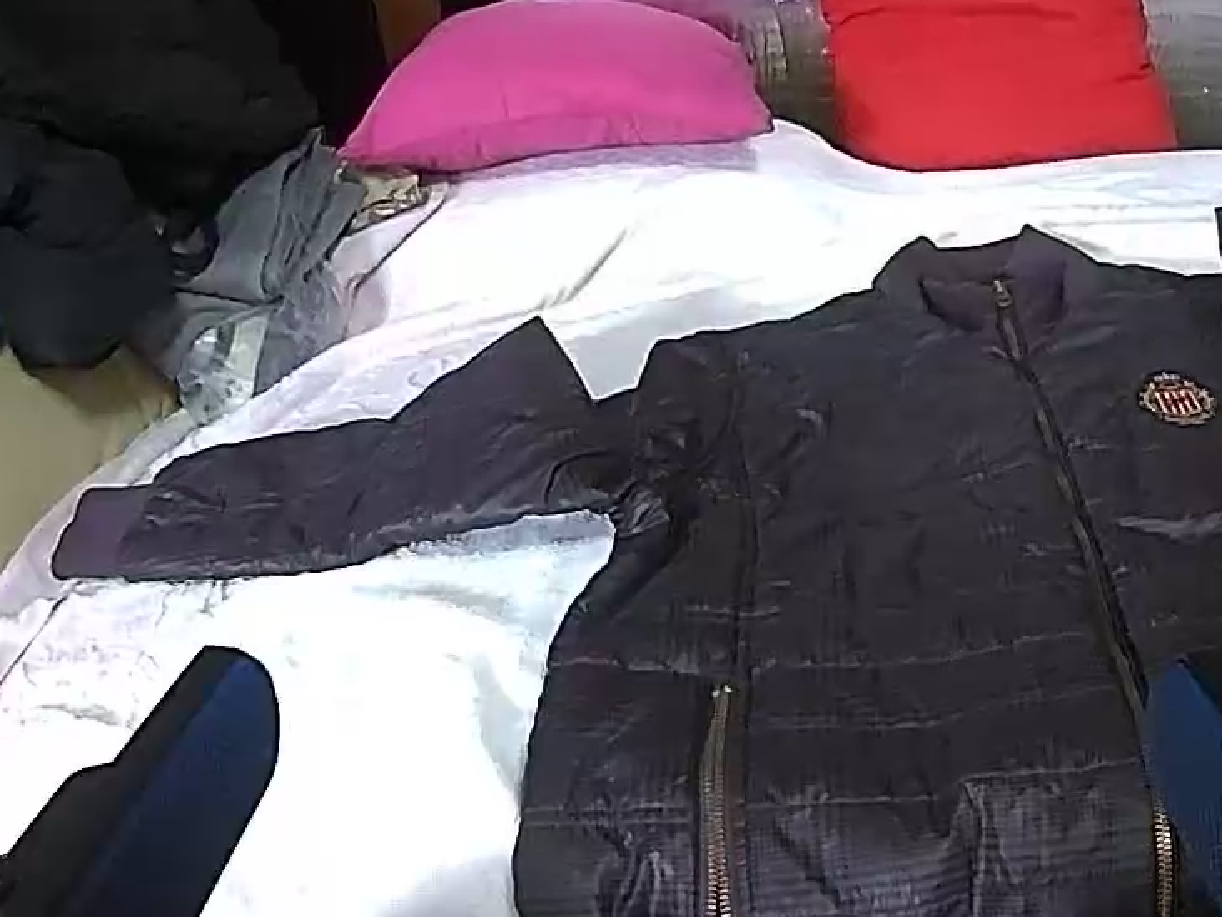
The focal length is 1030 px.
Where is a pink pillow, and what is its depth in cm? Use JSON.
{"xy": [528, 75], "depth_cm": 91.5}
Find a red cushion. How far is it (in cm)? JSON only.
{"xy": [982, 30], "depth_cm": 114.1}
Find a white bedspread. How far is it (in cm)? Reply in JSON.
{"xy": [408, 663], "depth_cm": 49.1}
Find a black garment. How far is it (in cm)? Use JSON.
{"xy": [843, 897], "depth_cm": 33.6}
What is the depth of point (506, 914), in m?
0.377
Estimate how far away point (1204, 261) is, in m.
0.751
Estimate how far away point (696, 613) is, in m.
0.473
